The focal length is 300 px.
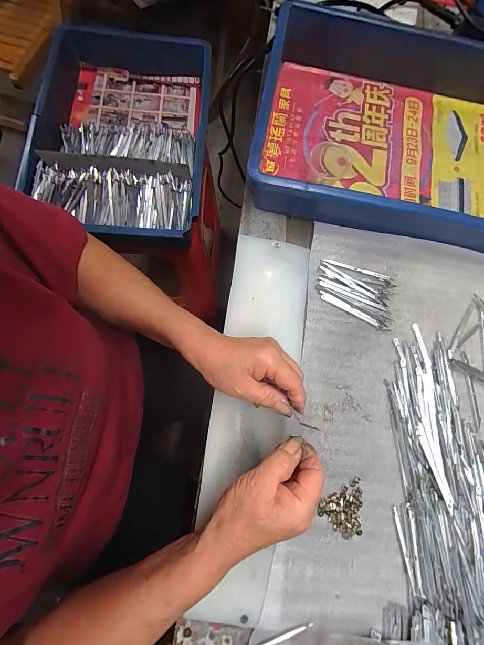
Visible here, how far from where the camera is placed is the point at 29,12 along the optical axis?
75.7 centimetres

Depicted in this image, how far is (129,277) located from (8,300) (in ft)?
0.387

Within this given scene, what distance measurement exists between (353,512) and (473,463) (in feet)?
0.492

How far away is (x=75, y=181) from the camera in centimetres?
46.5

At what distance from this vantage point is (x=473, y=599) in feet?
0.972

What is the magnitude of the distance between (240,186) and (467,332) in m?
0.968

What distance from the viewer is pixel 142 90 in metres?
0.608

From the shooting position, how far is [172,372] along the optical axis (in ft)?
1.620

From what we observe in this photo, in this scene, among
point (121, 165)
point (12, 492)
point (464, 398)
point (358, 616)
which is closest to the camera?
point (12, 492)

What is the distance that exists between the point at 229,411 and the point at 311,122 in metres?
0.409

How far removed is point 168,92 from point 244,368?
2.064ft

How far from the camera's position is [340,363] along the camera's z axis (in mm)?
361

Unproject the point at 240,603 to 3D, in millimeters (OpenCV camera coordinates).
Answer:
(-1, 268, 288)

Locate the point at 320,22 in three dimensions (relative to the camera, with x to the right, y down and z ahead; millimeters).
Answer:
(103, -395, 398)

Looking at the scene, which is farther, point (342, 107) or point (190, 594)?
point (342, 107)

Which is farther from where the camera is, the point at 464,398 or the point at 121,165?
the point at 121,165

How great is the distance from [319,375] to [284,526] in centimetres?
17.0

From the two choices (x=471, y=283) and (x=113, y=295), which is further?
(x=471, y=283)

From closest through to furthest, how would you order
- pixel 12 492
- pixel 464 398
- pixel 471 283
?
pixel 12 492 → pixel 464 398 → pixel 471 283

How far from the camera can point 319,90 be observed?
0.443 meters

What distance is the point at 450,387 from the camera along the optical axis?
360 millimetres

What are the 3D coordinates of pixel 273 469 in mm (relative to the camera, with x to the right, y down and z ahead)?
(25, 118, 245)

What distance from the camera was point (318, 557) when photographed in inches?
12.20
